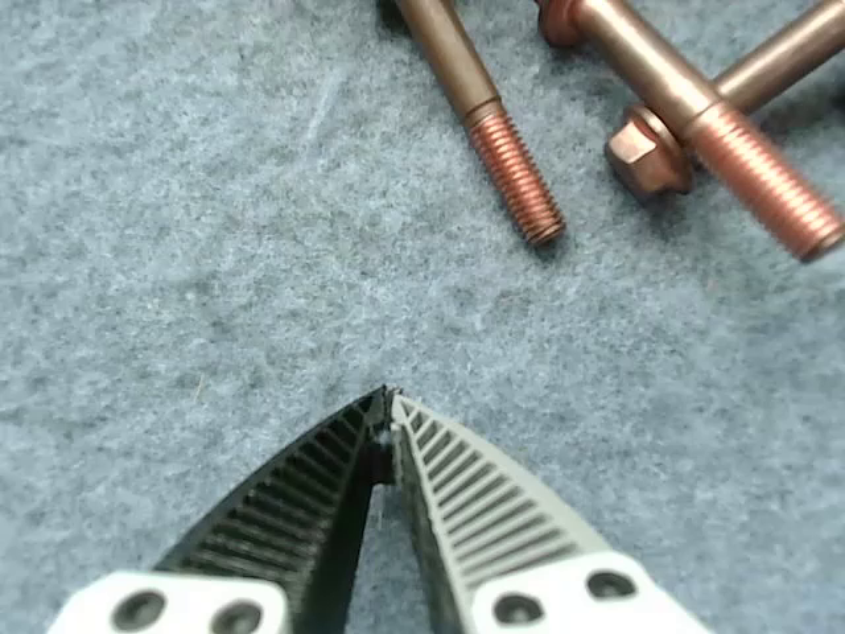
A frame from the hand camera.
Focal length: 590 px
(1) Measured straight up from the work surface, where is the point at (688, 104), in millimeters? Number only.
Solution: 20
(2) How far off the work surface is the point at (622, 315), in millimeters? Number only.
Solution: 0
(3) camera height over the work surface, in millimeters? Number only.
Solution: 126
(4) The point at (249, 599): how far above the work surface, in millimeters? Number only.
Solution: 54
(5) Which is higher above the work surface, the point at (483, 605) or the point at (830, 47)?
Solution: point at (483, 605)
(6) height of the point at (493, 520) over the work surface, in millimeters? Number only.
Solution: 34
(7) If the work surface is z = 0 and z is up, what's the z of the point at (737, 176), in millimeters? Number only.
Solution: 24
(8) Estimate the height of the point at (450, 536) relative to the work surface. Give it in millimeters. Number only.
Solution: 38
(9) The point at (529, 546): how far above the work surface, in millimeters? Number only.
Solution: 39
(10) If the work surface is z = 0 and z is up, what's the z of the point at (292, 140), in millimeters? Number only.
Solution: 0
